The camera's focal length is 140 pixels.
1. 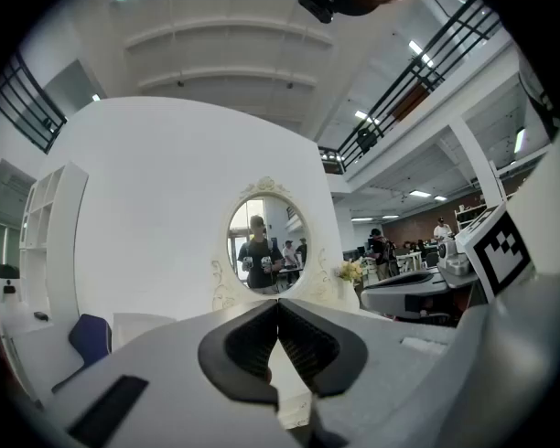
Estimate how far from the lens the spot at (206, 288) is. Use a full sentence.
Along the camera's viewing axis, the spot at (206, 288) is 61.9cm out.
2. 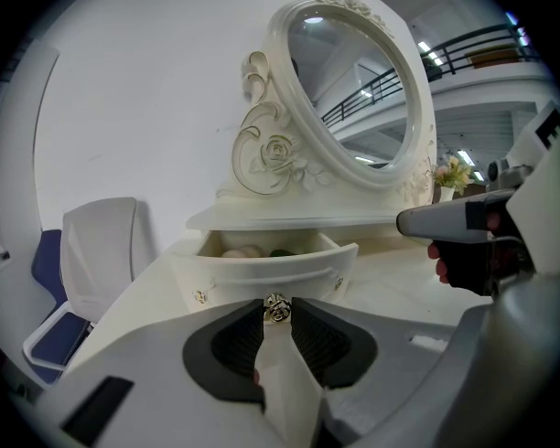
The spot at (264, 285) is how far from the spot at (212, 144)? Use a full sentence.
The distance separating the spot at (212, 144) and the spot at (264, 285) is roughly 29.8cm.
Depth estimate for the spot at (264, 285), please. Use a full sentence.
The camera is separated from the spot at (264, 285) by 10.5cm.
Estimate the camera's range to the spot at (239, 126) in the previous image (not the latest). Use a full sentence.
The camera is separated from the spot at (239, 126) in the previous image (not the latest) by 89.9cm.
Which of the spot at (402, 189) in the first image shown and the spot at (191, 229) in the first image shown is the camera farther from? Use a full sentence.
Of the spot at (402, 189) in the first image shown and the spot at (191, 229) in the first image shown, the one with the larger depth is the spot at (402, 189) in the first image shown.
